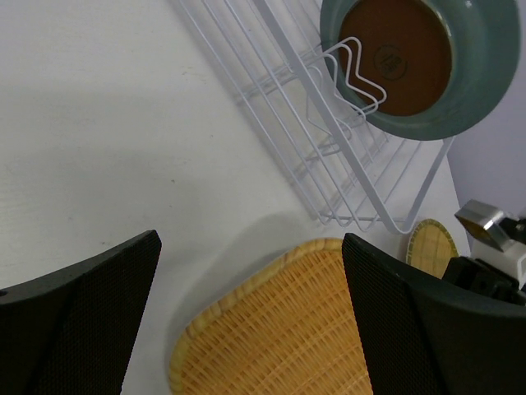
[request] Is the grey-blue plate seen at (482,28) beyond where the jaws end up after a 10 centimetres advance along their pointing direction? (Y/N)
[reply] Y
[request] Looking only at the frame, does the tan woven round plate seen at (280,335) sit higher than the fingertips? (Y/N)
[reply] N
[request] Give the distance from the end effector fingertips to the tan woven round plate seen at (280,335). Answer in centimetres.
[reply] 19.6
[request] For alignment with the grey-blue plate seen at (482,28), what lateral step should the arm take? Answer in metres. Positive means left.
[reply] -0.187
